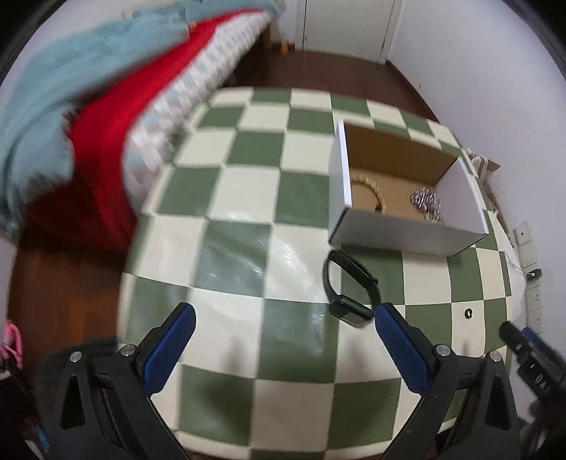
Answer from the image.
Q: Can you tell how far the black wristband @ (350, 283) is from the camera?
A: ~211 millimeters
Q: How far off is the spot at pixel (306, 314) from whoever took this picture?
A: ~198 millimeters
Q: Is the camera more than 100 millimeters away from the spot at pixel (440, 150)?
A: Yes
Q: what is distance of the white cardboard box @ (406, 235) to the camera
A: ~189 millimeters
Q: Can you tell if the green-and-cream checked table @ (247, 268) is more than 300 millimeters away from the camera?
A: No
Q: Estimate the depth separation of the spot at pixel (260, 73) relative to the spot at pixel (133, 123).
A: ~952 millimeters
